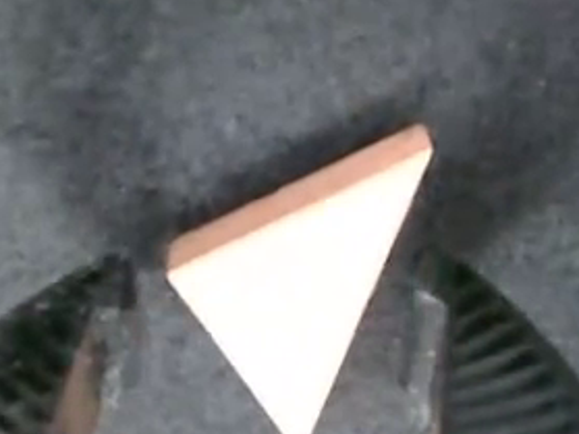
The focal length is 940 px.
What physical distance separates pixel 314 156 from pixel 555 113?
0.094 feet

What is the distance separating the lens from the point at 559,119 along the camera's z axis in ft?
0.38

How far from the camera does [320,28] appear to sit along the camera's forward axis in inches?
4.20

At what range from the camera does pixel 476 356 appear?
0.11m

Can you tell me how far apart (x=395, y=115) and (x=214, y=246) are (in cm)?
2.7

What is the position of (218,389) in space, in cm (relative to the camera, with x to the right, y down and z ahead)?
(-1.0, 2.5, 13.9)

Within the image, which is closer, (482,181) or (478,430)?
(478,430)

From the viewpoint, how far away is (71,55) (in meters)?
0.11

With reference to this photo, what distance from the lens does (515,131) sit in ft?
0.38

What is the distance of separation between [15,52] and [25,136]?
11mm

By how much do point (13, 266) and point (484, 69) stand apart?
6.5 cm

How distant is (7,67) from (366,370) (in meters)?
0.07

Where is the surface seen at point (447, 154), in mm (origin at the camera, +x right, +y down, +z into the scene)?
(19, -8, 118)

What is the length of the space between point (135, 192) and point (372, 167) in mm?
30

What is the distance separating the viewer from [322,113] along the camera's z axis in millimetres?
113

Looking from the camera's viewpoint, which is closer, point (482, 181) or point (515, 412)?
point (515, 412)

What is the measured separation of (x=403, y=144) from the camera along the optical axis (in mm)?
113

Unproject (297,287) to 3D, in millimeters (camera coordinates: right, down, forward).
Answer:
(1, 9, 118)

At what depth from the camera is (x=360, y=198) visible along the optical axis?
112mm

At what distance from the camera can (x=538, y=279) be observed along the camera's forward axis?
130 mm
